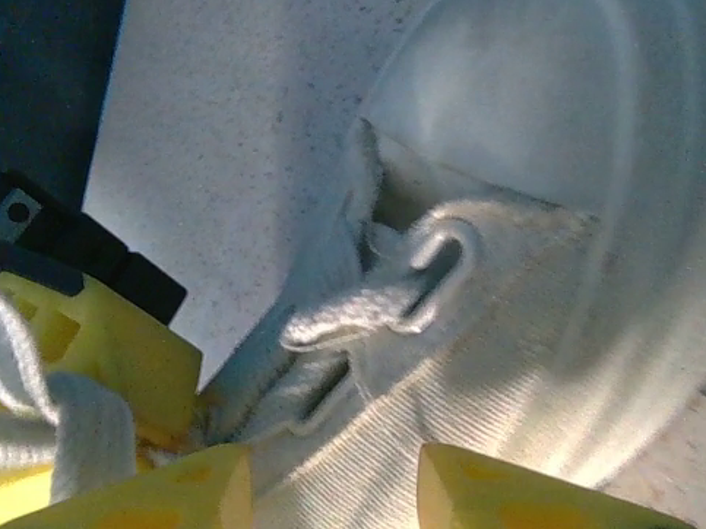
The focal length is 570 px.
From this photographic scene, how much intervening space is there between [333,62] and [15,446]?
19.5 cm

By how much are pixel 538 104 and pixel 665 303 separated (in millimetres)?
37

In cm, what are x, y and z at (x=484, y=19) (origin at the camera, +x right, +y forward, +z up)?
(2.4, 10.3, 4.4)

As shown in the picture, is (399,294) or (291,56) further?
(291,56)

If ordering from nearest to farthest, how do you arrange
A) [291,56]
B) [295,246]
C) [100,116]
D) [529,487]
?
[529,487] → [295,246] → [291,56] → [100,116]

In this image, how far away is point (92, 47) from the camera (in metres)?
0.620

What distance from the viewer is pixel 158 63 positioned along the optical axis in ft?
1.454

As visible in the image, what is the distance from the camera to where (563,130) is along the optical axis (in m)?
0.090

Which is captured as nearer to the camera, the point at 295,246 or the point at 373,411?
the point at 373,411

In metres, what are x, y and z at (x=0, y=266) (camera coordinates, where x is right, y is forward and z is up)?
(-0.082, 0.129, -0.001)

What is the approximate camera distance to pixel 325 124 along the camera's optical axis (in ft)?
0.773

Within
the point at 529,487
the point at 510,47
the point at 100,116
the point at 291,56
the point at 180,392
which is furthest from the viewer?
the point at 100,116

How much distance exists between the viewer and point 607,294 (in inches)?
3.54

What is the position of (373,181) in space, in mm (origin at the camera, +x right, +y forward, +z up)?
(4, 123, 18)

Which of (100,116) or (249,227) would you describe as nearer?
(249,227)

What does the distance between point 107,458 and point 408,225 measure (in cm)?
6.8

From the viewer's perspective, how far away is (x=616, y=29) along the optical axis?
0.088 meters

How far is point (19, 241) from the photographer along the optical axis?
16.1 centimetres

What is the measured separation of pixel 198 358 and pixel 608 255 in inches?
3.51

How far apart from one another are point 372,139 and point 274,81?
17.1 cm

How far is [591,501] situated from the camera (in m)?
0.071

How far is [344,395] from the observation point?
11.2cm

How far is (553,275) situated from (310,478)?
60 mm
